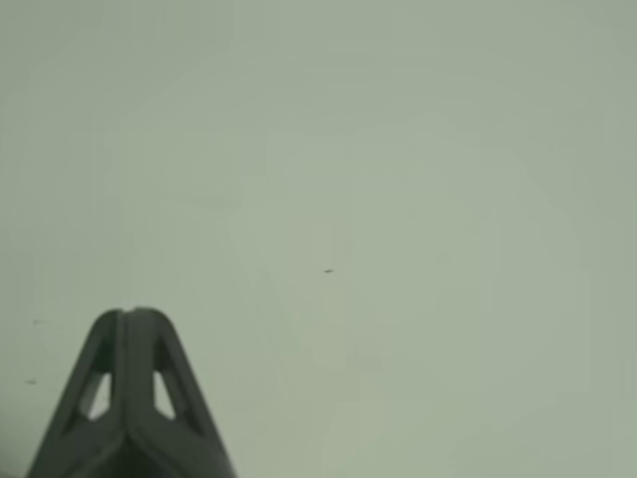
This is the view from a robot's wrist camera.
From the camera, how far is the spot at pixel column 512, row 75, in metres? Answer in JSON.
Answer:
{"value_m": 0.641}
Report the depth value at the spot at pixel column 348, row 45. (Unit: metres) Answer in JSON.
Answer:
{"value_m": 0.604}
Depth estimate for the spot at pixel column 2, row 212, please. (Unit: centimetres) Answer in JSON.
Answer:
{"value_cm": 60.3}
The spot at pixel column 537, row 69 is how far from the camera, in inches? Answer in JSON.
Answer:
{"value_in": 25.3}
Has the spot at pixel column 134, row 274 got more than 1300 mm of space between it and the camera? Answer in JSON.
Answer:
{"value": false}
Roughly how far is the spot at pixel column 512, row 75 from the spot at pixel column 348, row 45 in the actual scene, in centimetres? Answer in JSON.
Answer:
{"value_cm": 13.9}
